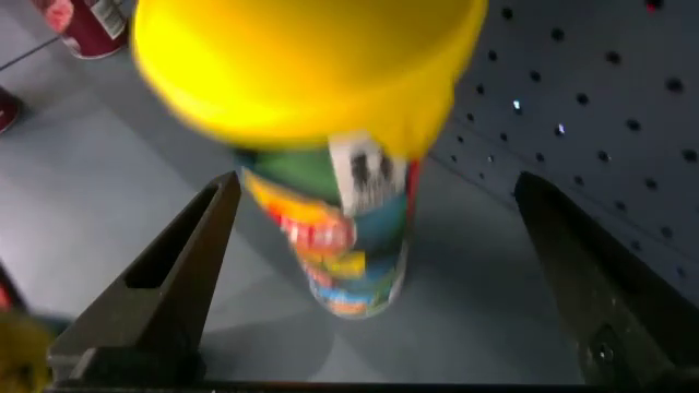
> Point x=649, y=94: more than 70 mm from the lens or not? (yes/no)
Yes.
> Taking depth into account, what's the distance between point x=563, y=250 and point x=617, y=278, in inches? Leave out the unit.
0.6
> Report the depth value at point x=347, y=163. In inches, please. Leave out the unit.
2.7
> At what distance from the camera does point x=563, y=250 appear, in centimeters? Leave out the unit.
9.4
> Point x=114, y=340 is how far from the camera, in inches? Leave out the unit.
2.5
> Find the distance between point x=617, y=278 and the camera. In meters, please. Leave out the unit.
0.080
